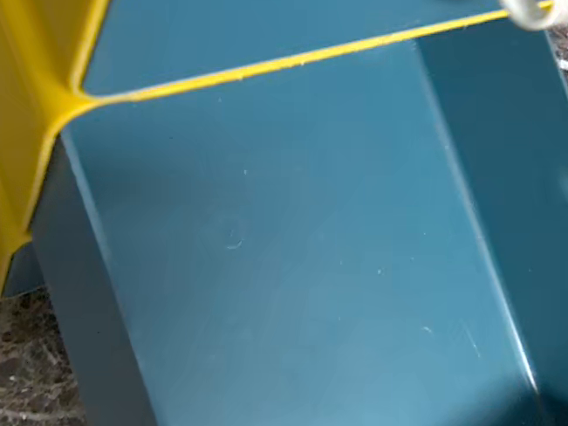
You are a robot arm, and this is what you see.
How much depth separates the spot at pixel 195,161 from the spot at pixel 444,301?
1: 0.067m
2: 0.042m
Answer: 2: 0.042m
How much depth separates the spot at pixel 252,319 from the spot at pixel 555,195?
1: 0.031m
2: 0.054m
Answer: 1: 0.031m
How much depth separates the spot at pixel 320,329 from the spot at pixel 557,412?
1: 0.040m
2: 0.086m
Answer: 1: 0.040m
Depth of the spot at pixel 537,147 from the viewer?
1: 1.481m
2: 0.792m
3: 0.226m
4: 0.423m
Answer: 3: 0.226m
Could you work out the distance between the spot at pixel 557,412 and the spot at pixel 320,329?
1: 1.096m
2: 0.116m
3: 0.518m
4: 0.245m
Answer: 2: 0.116m
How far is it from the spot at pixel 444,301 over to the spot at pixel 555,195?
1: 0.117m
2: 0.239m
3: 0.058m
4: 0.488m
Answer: 3: 0.058m
